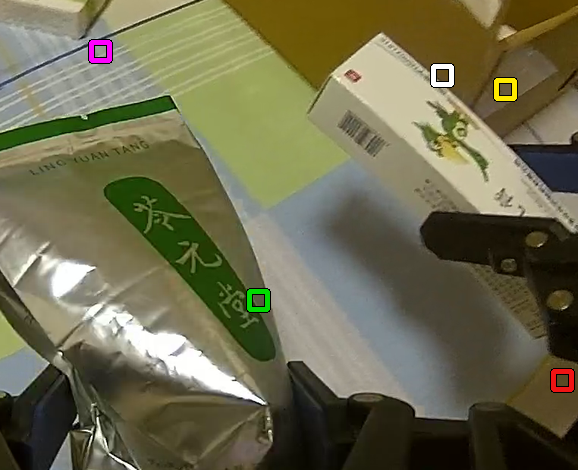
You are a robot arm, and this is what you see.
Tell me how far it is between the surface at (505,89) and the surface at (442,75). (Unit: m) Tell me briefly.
About 0.042 m.
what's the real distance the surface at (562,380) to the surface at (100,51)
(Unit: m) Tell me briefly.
Approximately 0.367 m.
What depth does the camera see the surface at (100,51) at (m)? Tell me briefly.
0.356 m.
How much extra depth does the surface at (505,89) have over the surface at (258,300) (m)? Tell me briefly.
About 0.152 m.
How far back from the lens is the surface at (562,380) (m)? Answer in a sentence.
That's 0.311 m.
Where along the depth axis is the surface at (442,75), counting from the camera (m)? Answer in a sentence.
The surface at (442,75) sits about 0.274 m away.
